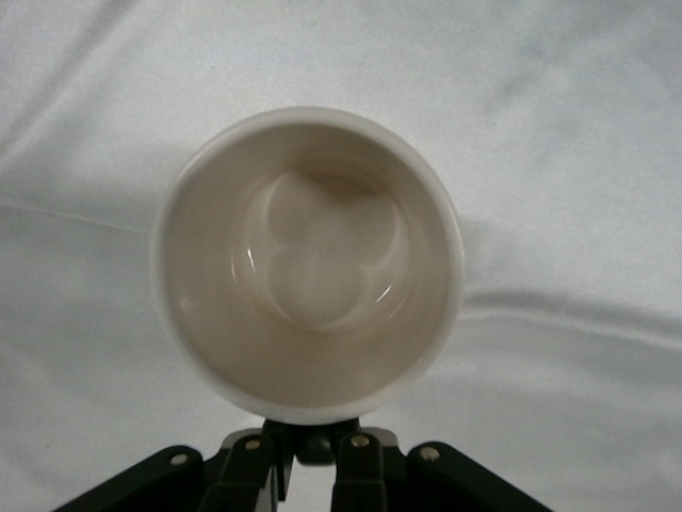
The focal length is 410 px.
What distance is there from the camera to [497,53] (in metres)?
0.228

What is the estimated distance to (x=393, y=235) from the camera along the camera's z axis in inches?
7.80

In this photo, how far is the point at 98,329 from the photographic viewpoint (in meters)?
0.246

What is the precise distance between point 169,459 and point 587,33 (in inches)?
11.04

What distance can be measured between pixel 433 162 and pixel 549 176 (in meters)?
0.068

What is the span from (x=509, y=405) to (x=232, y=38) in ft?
0.881

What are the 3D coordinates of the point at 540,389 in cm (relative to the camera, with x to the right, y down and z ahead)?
(12.1, 8.1, 25.1)

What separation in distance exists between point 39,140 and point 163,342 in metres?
0.136

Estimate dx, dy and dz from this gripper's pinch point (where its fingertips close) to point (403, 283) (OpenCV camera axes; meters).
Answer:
(0.039, -0.048, 0.034)

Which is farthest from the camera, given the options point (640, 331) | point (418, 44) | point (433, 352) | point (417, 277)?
point (640, 331)

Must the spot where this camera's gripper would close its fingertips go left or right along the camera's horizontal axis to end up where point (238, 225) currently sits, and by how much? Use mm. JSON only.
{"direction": "left", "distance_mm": 36}

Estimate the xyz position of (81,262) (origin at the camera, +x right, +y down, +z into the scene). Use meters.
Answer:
(-0.155, 0.003, 0.242)

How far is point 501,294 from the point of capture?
9.59 inches

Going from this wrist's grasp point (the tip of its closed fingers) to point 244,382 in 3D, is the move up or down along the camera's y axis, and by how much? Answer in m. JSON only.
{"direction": "up", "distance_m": 0.018}

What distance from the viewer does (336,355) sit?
0.174 m

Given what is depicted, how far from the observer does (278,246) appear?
195 millimetres

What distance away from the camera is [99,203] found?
0.237m

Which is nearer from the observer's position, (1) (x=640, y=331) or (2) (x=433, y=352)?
(2) (x=433, y=352)

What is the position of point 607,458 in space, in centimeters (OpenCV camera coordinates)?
(16.6, 12.6, 25.7)

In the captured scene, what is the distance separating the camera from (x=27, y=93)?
22.9cm

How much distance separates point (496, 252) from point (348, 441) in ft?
0.527

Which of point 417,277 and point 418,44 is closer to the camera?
point 417,277

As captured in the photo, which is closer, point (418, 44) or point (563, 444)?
point (418, 44)

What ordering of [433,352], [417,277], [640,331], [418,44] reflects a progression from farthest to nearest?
[640,331]
[418,44]
[417,277]
[433,352]

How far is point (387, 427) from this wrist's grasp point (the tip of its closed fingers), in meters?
0.105

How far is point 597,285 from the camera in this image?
0.799 ft

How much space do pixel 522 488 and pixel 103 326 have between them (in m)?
0.277
